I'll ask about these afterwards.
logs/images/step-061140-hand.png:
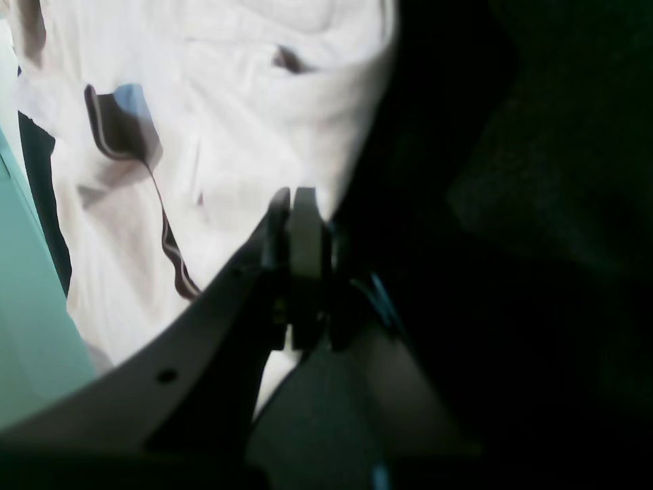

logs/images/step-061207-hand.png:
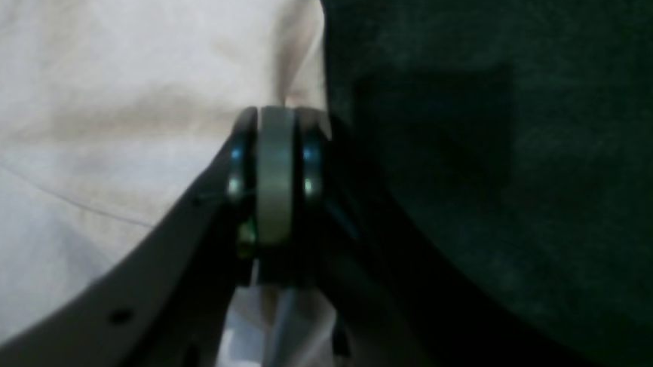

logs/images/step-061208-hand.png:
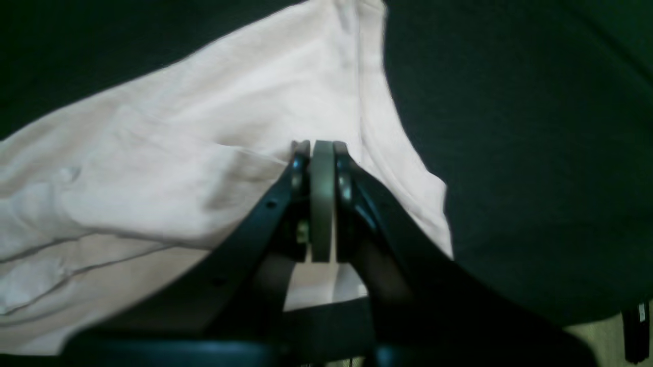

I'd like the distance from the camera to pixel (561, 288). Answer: Roughly 6.8 inches from the viewpoint.
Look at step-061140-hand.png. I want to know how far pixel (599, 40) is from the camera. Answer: That's 2.6 inches.
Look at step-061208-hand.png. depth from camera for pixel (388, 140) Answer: Roughly 7.6 inches.
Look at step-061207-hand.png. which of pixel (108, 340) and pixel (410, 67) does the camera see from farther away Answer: Pixel (410, 67) is further.
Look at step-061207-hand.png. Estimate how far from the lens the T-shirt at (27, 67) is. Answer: 5.2 inches.
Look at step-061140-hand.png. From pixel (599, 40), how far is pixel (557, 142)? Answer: That's roughly 0.7 inches.
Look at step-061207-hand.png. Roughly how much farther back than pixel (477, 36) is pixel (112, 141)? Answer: Looks like 0.9 inches.
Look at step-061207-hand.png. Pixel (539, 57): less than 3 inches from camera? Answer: No.
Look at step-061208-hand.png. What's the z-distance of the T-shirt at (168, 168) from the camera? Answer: About 8.4 inches.
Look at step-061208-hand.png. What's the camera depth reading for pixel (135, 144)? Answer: About 8.6 inches from the camera.
